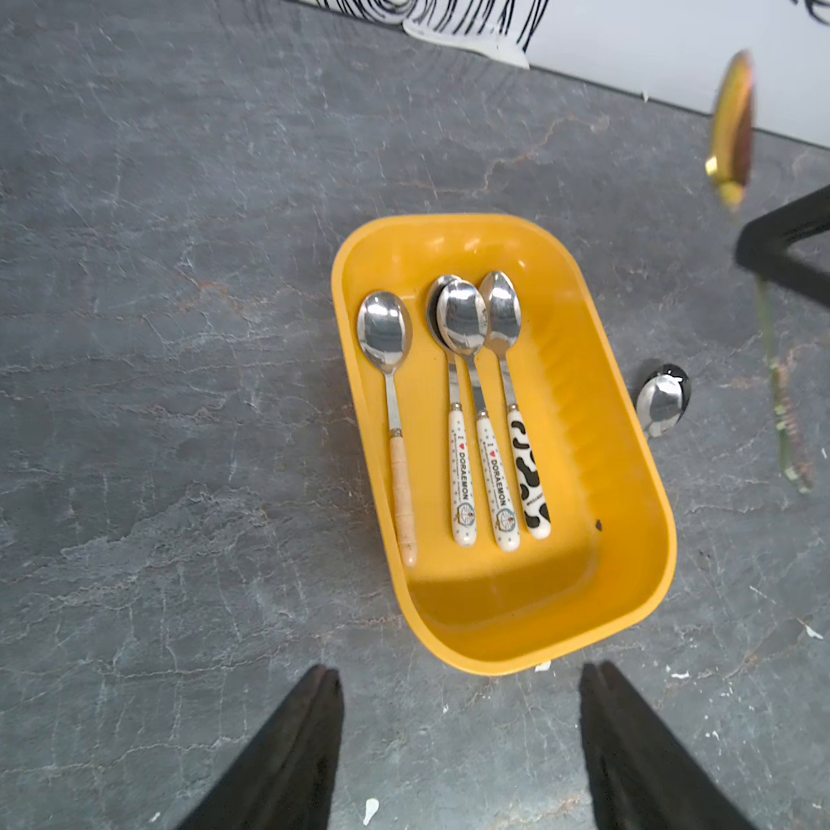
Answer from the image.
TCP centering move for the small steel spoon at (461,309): Right by 1mm, then up by 6mm.
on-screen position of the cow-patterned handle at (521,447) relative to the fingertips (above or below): Above.
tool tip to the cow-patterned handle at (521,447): 227mm.
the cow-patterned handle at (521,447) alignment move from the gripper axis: Right by 42mm, then down by 71mm.
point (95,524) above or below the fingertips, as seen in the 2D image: Above.
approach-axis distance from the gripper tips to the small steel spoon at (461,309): 257mm.
